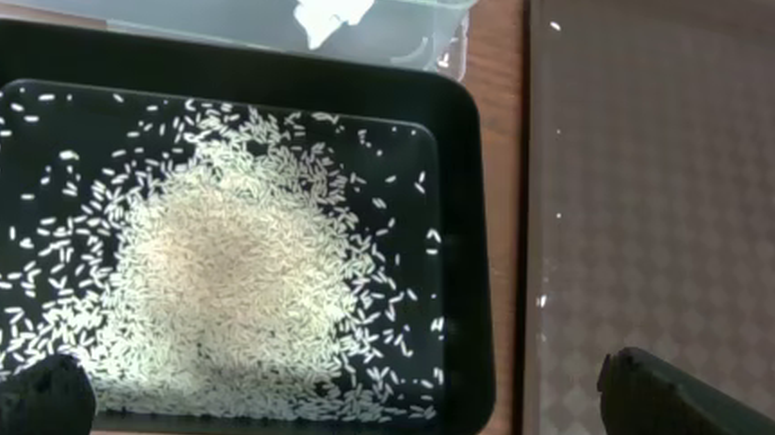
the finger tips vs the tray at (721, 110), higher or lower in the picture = lower
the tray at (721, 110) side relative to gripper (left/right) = right
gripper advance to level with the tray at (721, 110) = 30.3 cm
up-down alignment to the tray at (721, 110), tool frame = down 6.0 cm
